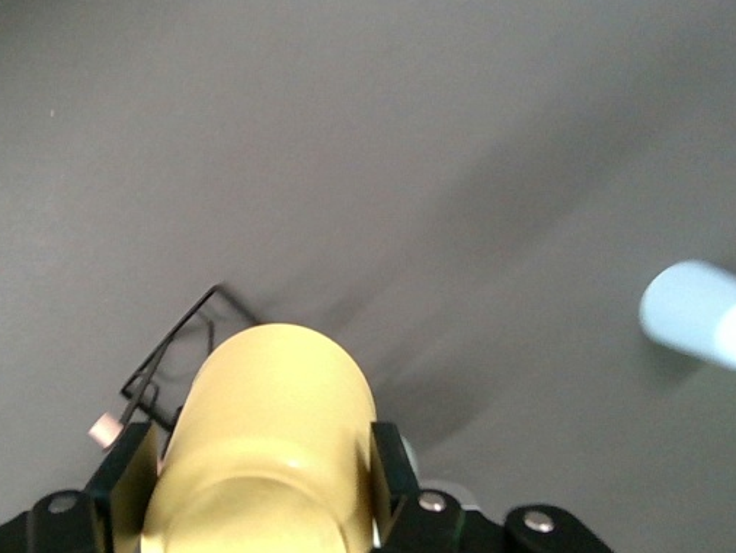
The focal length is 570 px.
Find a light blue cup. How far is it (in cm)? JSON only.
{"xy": [698, 315], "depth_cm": 44.1}
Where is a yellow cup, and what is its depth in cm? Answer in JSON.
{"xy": [262, 446], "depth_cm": 13.6}
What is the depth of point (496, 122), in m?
0.472
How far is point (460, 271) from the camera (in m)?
0.497
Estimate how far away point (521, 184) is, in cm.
48.3
